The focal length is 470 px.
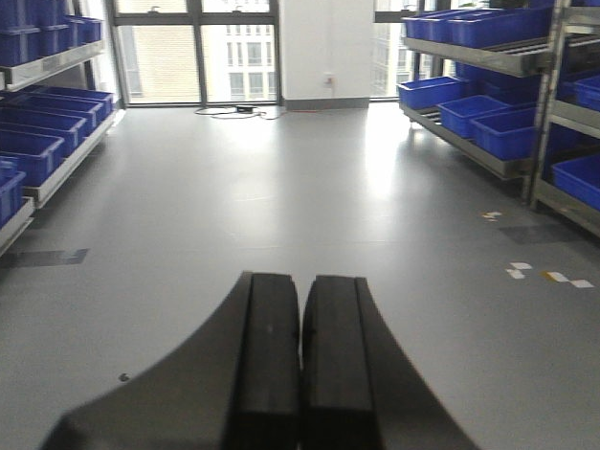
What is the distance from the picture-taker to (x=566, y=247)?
212.2 centimetres

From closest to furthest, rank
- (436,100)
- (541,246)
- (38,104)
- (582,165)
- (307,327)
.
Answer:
(307,327) → (541,246) → (582,165) → (38,104) → (436,100)

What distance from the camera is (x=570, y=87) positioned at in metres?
2.298

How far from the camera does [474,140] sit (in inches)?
114.82

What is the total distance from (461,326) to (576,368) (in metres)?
0.337

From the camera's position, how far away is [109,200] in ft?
8.462

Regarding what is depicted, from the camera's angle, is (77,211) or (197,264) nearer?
(197,264)

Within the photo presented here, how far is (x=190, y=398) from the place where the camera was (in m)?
0.073

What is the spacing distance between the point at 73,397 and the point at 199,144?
260.5 cm

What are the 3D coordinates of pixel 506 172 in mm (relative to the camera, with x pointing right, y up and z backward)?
(1130, 288, -2607)

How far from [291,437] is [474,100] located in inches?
139.11

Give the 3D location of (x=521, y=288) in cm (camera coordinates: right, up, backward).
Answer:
(83.4, -23.8, -182.4)

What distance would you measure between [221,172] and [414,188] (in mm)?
1205

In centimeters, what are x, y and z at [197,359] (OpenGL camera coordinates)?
(-1.8, -2.4, -8.4)

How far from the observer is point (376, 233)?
7.321 ft

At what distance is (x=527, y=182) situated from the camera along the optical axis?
2577 millimetres

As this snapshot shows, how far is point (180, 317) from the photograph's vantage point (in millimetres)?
1608

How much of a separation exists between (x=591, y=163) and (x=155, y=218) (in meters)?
2.206

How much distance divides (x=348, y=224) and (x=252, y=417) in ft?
7.366

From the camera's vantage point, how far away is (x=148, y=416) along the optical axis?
0.221 feet

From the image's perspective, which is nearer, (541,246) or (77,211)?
(541,246)

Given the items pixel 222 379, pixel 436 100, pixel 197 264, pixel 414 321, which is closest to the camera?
pixel 222 379

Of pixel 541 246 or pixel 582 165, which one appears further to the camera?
pixel 582 165
